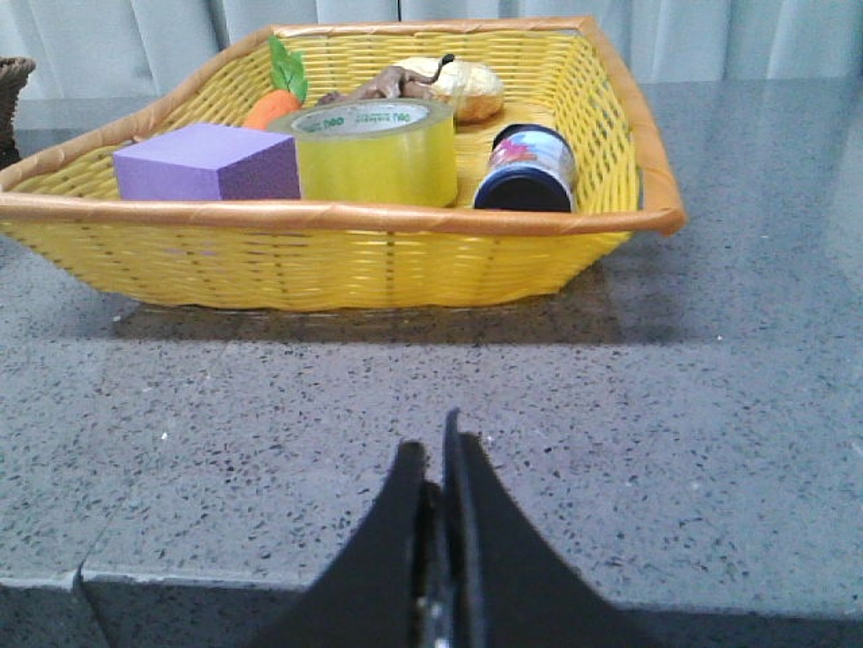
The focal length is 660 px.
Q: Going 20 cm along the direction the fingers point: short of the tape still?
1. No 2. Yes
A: 2. Yes
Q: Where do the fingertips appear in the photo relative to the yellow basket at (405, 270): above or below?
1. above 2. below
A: 2. below
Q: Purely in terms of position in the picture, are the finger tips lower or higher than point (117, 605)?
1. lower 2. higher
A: 2. higher
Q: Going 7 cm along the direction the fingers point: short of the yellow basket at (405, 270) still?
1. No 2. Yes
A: 2. Yes
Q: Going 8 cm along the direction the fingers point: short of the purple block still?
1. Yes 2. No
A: 1. Yes
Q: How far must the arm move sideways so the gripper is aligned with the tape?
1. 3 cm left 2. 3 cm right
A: 1. 3 cm left
